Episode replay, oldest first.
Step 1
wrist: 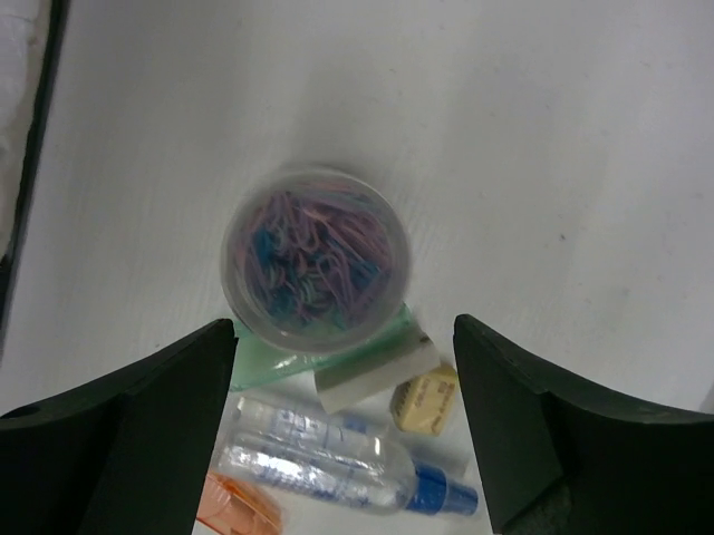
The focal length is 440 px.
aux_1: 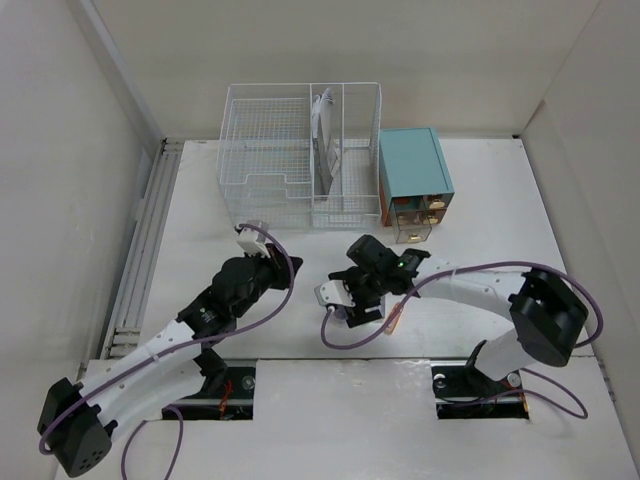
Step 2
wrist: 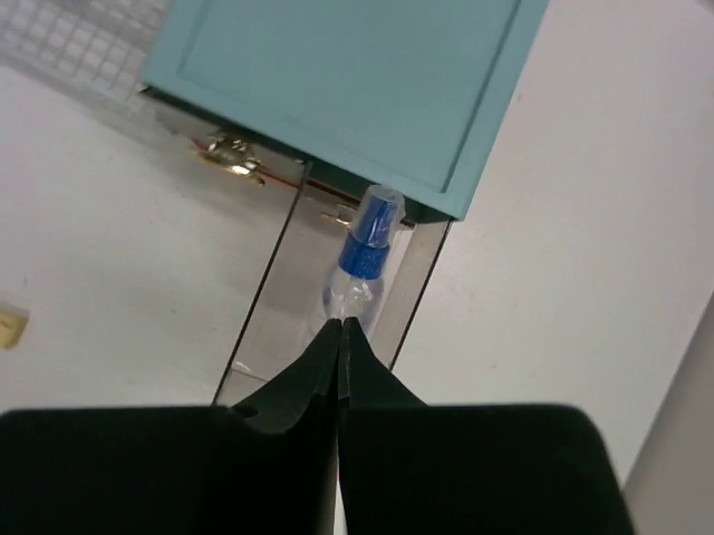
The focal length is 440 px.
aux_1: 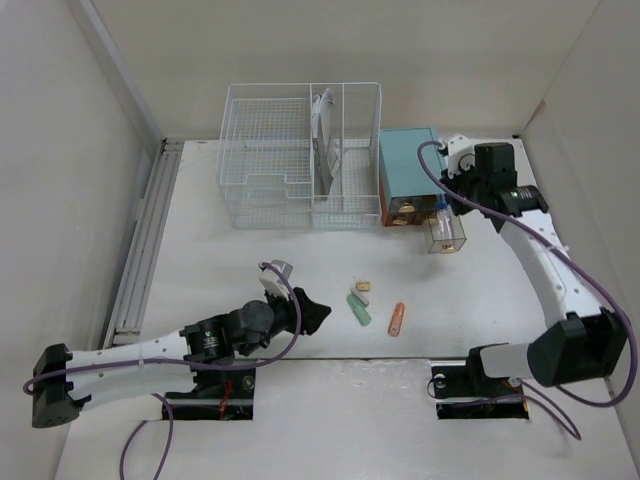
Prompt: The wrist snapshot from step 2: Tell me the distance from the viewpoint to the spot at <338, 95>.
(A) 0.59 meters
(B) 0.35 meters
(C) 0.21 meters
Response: C

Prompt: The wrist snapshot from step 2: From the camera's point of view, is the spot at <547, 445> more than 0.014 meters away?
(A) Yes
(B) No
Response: A

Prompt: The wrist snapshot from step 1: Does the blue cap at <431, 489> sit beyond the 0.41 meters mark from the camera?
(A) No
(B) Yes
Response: A

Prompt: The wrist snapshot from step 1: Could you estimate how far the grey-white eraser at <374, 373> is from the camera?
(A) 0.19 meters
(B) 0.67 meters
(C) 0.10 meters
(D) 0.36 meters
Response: A

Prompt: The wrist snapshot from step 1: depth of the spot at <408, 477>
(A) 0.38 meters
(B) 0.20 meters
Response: B

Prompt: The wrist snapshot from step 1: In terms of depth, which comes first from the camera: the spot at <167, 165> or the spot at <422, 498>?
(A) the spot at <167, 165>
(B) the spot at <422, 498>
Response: A

